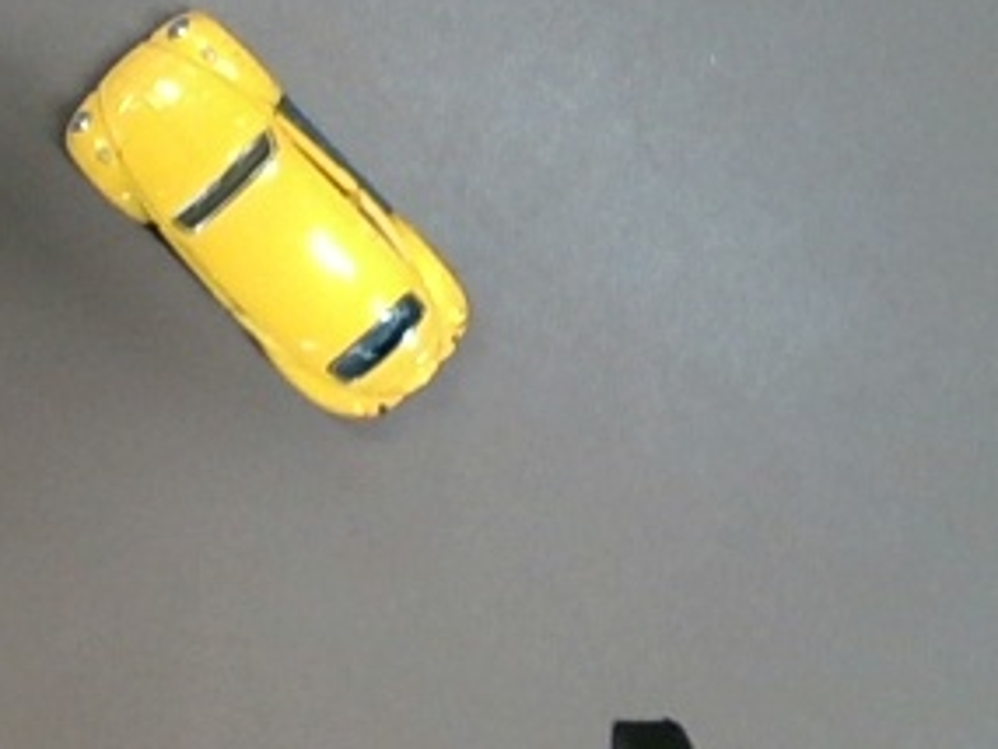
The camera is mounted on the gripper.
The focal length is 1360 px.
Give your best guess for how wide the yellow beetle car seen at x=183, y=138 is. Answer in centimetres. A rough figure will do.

4 centimetres

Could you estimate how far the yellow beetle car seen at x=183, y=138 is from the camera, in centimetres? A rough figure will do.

30 centimetres

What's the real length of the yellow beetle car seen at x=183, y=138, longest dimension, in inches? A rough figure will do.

4 inches

